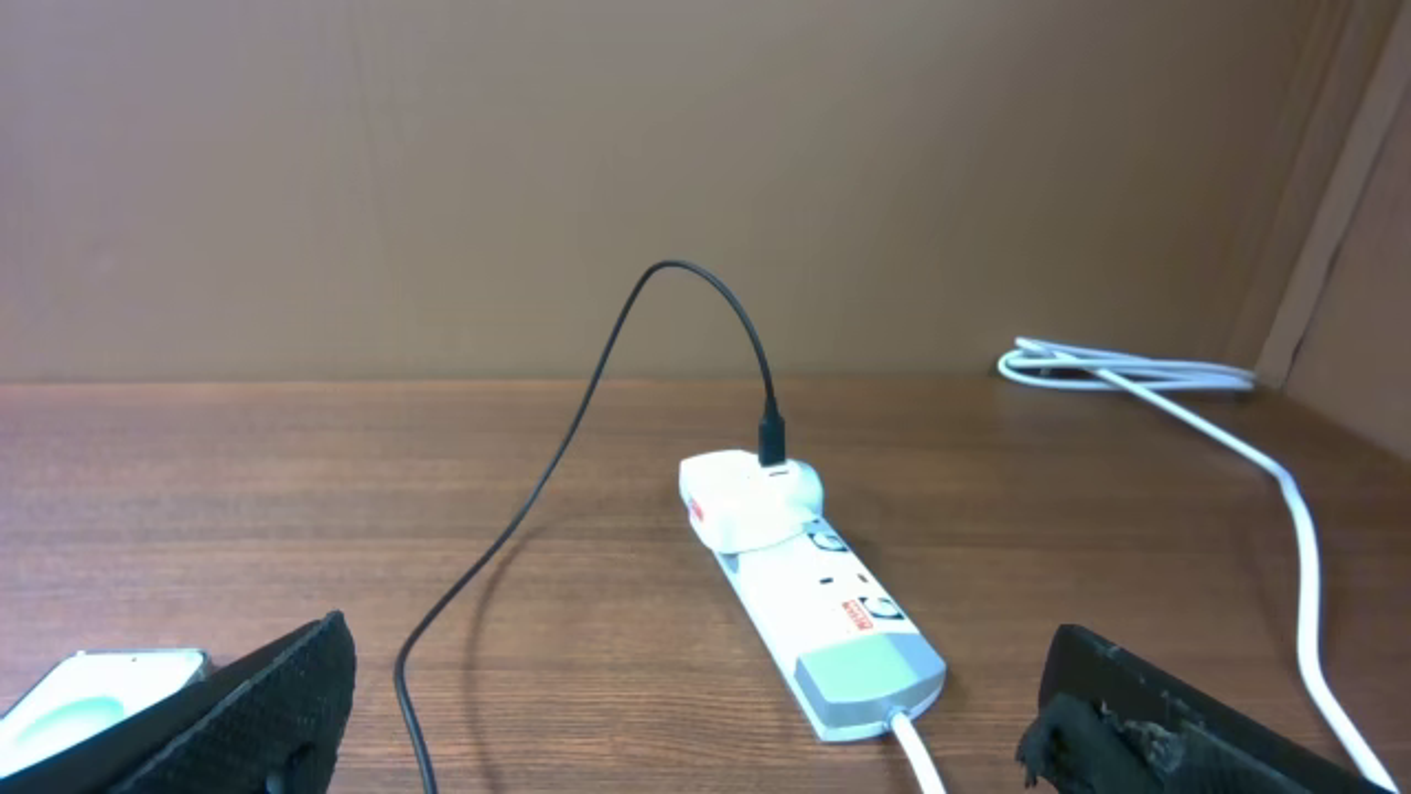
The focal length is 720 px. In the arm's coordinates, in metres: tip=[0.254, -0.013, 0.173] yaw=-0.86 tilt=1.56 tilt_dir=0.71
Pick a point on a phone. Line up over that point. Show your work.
Phone: at (100, 684)
Where the gripper would land: below the picture
Gap right in the picture ≈ -0.263 m
Gap up in the picture ≈ 0.154 m
Picture right, in the arm's axes = (cos(yaw), sin(yaw)) = (cos(-0.86), sin(-0.86)) = (0.652, -0.758)
Picture up, in the arm's axes = (-sin(yaw), cos(yaw)) = (0.758, 0.652)
Move = gap right × picture right + gap up × picture up = -0.263 × (0.652, -0.758) + 0.154 × (0.758, 0.652) = (-0.055, 0.300) m
New position = tip + move = (0.254, -0.013) + (-0.055, 0.300) = (0.199, 0.287) m
Distance to move = √((-0.055)² + 0.300²) = 0.305 m
Already lined up (within 0.02 m)? 0.305 ≥ 0.02, so no
